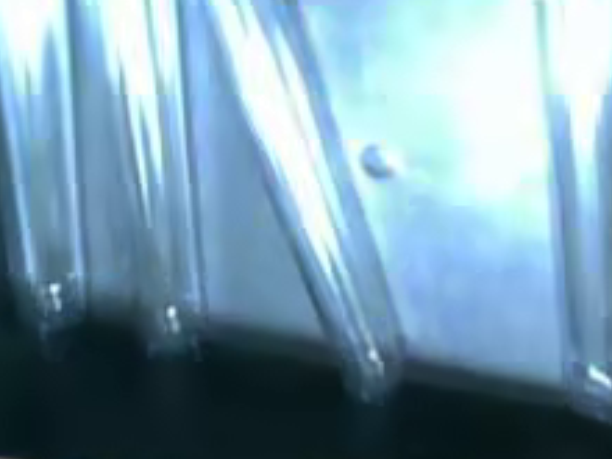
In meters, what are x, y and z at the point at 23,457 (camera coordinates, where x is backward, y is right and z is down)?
(-0.204, -0.058, 0.048)

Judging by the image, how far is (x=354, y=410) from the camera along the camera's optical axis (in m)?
0.217

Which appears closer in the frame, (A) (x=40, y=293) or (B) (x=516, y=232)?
(B) (x=516, y=232)

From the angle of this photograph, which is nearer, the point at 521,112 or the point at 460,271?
the point at 521,112

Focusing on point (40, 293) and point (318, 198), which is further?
point (40, 293)

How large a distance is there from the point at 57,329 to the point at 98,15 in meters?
0.078

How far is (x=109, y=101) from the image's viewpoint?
0.200 m

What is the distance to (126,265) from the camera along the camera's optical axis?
221mm

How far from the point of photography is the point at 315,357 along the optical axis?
22.2 cm

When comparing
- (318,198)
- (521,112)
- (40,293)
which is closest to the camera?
(521,112)

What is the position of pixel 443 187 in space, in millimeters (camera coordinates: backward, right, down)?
(-192, 30, -9)

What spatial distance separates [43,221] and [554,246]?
0.114 metres

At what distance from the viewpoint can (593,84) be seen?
17.2cm

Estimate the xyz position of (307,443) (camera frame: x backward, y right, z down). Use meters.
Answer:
(-0.210, 0.001, 0.049)

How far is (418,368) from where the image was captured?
21.8 cm

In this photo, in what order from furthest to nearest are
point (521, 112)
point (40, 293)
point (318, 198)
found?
point (40, 293)
point (318, 198)
point (521, 112)

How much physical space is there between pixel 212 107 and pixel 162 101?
10mm

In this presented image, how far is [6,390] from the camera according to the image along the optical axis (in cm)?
21.6

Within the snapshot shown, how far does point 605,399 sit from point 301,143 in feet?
0.308

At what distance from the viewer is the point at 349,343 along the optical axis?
0.217m

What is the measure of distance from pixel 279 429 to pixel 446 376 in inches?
1.62

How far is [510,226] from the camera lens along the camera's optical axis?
0.632 feet

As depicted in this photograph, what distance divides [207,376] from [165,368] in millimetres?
10
